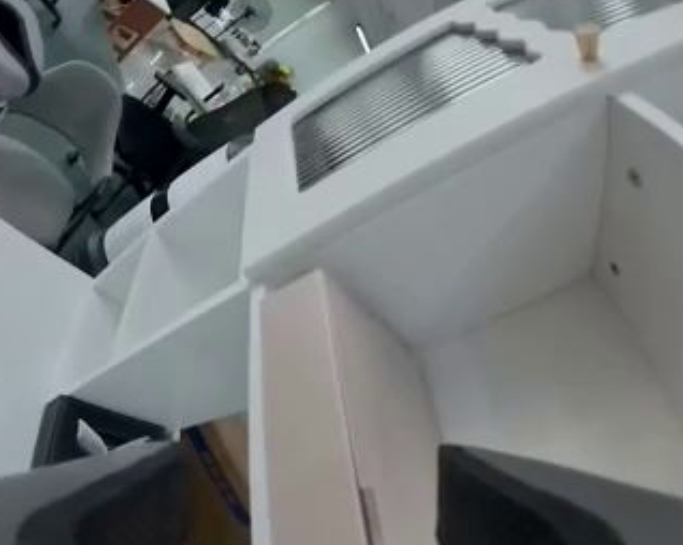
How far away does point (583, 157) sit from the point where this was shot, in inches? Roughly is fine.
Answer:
About 9 in from the camera.
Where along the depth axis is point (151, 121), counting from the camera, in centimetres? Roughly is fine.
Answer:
145 cm, roughly.
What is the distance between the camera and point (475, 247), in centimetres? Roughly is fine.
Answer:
Roughly 28 cm from the viewpoint.
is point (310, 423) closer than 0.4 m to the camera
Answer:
Yes
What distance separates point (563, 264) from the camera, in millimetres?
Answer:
Looks like 321 mm.
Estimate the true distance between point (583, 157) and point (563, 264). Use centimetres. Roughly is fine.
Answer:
~14 cm
